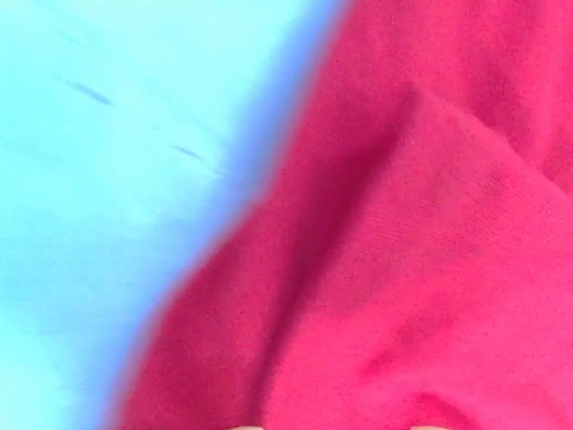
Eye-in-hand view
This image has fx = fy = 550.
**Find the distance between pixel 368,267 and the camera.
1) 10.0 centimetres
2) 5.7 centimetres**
1)

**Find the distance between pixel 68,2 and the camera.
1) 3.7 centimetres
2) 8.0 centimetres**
2)

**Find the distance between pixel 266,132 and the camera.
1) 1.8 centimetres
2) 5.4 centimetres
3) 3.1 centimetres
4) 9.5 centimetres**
4)

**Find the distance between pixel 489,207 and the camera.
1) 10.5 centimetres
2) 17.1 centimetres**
1)

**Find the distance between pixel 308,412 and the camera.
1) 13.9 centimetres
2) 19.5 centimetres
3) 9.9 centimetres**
3)

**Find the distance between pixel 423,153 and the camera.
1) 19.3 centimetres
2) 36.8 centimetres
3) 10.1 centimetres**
3)

